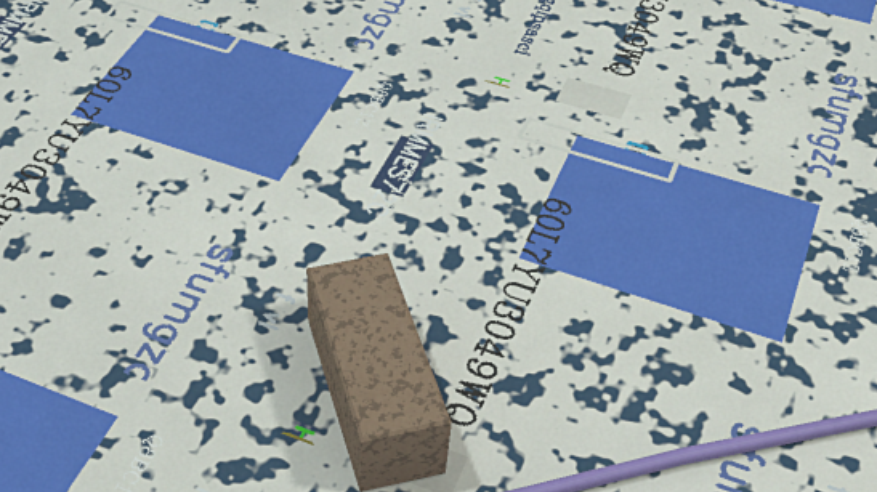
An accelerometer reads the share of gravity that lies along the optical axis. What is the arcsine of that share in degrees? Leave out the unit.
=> 47
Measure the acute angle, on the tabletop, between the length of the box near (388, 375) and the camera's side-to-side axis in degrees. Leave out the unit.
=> 73
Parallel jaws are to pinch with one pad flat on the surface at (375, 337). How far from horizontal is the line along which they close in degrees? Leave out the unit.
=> 90
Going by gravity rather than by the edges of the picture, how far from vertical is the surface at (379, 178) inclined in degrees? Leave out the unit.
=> 90
